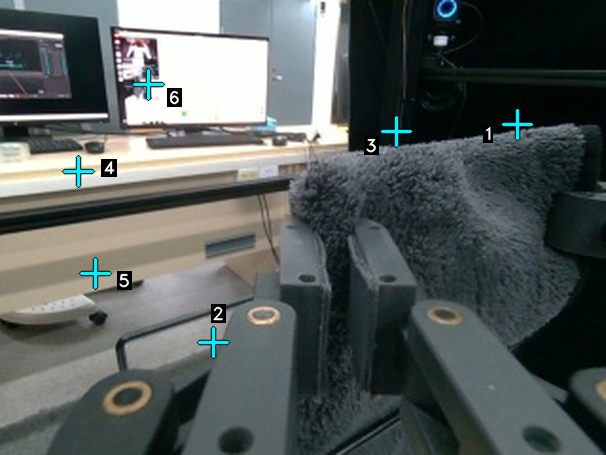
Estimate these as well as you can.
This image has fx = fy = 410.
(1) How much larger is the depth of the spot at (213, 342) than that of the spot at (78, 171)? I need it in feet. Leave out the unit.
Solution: 1.5
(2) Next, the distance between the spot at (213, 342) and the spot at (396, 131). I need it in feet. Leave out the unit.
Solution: 3.4
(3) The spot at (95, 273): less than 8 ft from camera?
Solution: Yep.
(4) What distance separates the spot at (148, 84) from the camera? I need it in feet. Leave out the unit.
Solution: 4.9
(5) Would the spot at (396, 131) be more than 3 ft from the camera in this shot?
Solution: Yep.
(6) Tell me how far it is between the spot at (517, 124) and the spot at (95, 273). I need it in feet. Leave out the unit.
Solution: 4.6
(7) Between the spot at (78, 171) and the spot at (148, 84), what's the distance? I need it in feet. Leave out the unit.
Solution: 1.7
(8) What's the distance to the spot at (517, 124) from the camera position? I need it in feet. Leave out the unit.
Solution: 4.1
